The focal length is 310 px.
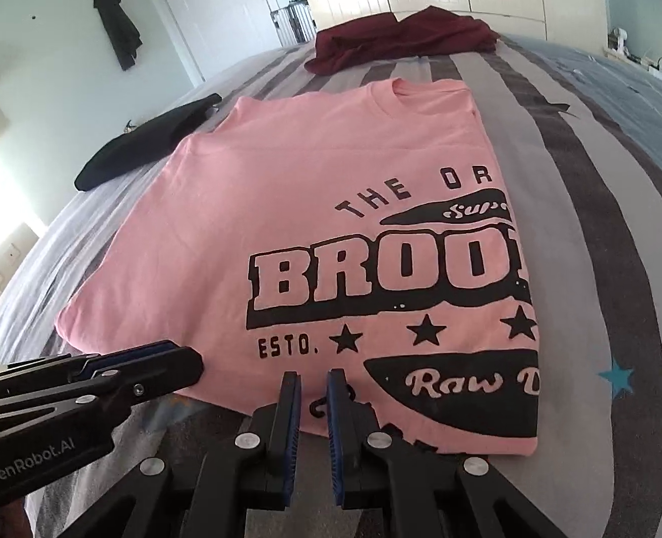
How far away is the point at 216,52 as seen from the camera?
191.6 centimetres

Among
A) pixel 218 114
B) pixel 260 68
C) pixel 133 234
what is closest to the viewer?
pixel 133 234

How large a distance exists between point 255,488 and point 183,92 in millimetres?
2811

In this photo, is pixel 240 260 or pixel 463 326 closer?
pixel 463 326

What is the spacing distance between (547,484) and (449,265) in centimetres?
10.2

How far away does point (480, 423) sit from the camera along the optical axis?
9.0cm

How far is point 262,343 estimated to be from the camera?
0.130 metres

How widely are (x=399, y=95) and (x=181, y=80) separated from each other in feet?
8.498

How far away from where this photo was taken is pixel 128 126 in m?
1.581

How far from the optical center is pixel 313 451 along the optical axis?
0.102 meters

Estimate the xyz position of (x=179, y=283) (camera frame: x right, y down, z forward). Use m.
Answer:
(-0.088, 0.007, 0.166)

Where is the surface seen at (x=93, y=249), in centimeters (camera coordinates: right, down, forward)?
(-26.1, -2.9, 27.2)

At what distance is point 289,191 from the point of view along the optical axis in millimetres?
199

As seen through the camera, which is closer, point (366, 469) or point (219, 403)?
point (366, 469)

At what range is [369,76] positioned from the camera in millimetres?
409

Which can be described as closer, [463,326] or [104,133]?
[463,326]

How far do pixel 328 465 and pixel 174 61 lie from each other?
9.318 ft

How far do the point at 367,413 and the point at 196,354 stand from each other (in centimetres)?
8.2

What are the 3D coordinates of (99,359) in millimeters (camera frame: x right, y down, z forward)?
(-103, 38, 106)

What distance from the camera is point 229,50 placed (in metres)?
1.896

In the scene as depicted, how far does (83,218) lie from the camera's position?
0.365 meters

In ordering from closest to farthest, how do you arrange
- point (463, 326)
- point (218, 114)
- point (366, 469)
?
point (366, 469)
point (463, 326)
point (218, 114)

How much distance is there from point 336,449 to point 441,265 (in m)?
0.094
